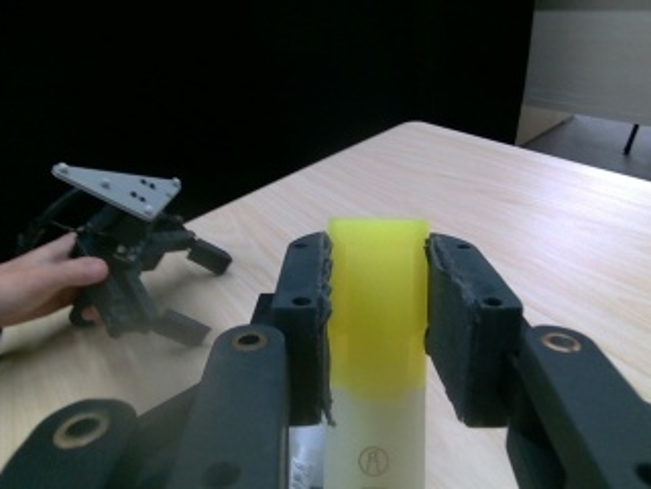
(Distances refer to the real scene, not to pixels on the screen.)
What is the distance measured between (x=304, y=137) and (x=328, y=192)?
21.16 inches

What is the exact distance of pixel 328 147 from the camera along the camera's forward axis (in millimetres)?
1098

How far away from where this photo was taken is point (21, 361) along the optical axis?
40.4cm

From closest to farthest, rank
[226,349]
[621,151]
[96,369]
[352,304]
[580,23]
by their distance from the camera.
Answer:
[226,349] → [352,304] → [96,369] → [580,23] → [621,151]

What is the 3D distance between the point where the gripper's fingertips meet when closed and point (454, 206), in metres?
0.382

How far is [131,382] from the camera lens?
1.167 feet

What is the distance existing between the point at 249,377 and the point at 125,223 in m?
0.327

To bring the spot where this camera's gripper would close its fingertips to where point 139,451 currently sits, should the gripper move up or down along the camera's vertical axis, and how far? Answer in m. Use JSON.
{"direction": "down", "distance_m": 0.021}

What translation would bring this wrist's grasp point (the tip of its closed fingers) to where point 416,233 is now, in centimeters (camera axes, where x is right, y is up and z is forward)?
(0.8, 0.9, -1.2)

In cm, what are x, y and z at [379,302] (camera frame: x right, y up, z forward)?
(1.2, -1.3, 9.7)

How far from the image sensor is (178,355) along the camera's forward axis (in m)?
0.370

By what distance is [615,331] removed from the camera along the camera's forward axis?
30.2 centimetres

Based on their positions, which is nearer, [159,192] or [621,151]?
[159,192]

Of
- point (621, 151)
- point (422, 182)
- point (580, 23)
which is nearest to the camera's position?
point (422, 182)

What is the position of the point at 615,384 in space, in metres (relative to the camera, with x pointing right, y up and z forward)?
(0.040, -0.019, 0.059)

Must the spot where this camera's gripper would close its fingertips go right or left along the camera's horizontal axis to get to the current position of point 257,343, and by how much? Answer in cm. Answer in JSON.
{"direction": "left", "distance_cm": 2.3}

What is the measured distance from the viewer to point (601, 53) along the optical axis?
1438 millimetres

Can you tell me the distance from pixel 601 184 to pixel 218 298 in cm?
40.7

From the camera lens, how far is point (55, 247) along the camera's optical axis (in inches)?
14.59

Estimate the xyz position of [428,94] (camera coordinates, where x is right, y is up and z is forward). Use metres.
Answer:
(0.278, 0.404, 1.185)

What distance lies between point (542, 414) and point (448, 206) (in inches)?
16.84

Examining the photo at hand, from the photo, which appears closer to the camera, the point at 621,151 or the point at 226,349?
the point at 226,349

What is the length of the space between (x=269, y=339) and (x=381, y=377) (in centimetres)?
3.6

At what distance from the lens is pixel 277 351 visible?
6.8 cm

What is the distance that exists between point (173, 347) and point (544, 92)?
5.624 feet

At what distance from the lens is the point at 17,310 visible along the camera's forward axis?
352mm

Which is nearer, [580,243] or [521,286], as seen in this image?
[521,286]
